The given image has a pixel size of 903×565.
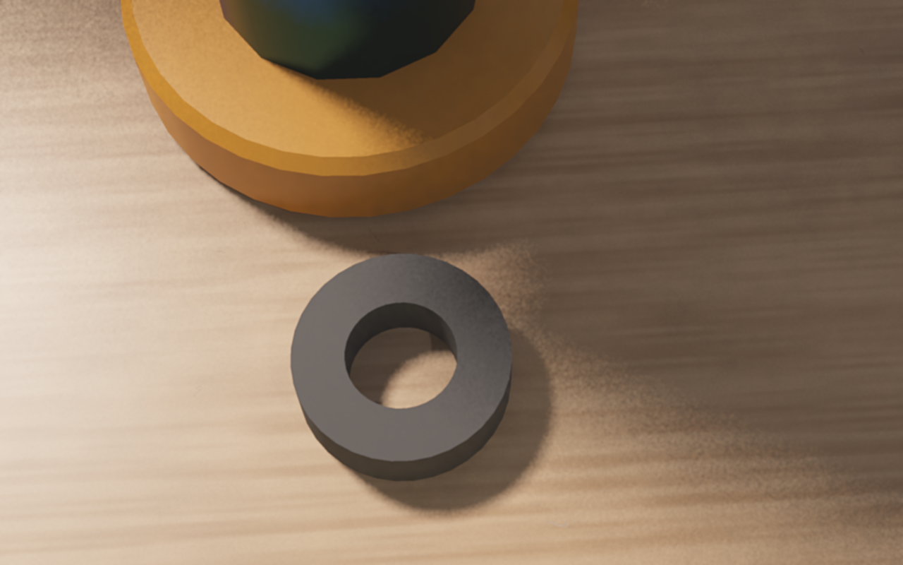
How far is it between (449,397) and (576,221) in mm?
76

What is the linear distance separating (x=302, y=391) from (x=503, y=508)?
0.065 m

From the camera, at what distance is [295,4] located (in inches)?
17.21

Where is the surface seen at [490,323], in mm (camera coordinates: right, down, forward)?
(11, 12, 456)

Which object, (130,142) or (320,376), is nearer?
(320,376)

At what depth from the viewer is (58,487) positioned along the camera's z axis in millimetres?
459

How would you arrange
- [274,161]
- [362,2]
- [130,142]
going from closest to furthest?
[362,2], [274,161], [130,142]

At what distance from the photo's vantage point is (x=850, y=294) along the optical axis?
478 millimetres

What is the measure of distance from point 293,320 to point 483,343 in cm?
6.2

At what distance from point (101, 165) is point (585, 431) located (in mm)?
172

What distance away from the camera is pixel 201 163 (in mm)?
493

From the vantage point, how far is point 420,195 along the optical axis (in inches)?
18.98

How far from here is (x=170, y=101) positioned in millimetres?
473

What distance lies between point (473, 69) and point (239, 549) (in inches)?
6.05

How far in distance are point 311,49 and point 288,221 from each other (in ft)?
0.197

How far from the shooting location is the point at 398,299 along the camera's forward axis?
460 millimetres

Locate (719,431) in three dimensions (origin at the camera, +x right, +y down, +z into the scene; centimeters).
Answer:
(7.7, 4.3, 46.2)

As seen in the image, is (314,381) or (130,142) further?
(130,142)

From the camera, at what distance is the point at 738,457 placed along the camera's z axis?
45.8 centimetres

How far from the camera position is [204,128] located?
0.468m

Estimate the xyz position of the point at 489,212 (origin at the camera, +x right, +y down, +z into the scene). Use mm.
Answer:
(12, -21, 492)

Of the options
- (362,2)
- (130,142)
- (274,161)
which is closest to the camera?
(362,2)

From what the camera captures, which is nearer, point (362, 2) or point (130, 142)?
point (362, 2)
